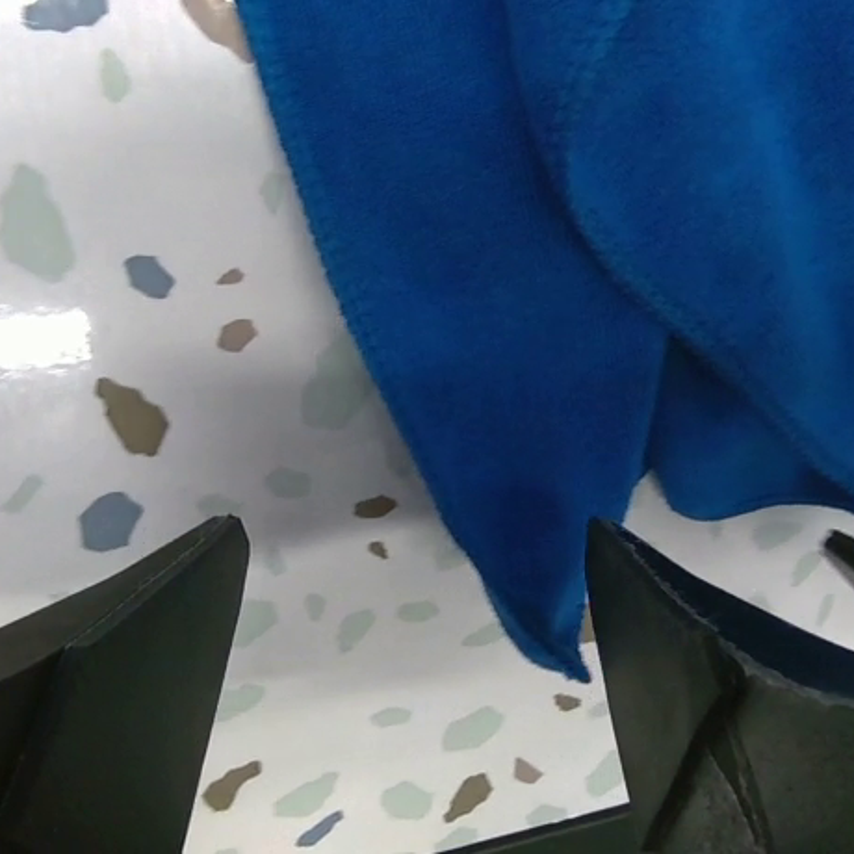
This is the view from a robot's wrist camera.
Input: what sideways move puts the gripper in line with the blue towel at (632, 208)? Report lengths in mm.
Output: 45 mm to the right
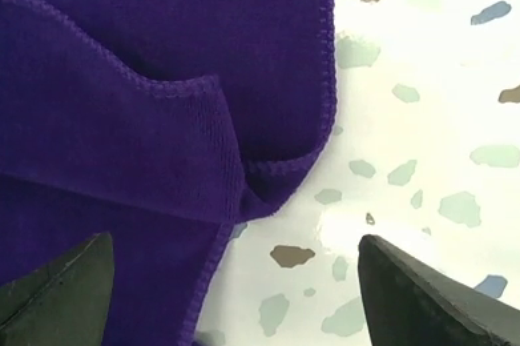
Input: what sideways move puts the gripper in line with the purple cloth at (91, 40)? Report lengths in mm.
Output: 55 mm to the left
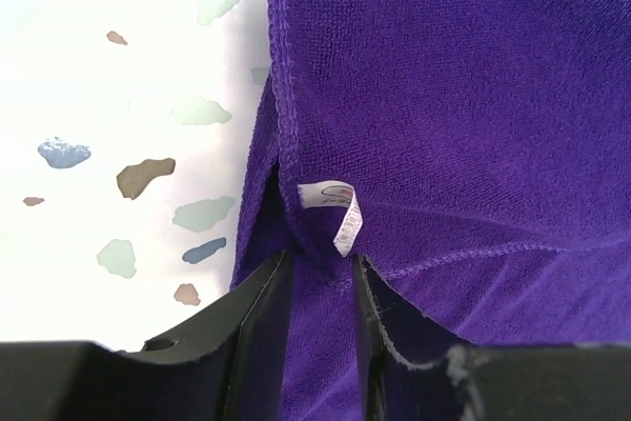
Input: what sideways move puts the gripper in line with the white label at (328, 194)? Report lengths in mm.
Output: 3 mm to the right
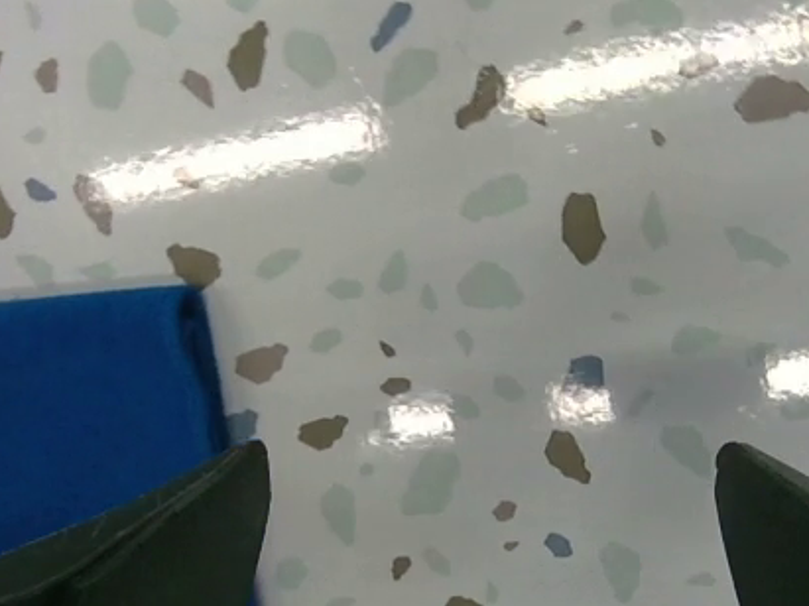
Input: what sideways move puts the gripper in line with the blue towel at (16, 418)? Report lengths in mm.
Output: 170 mm to the left
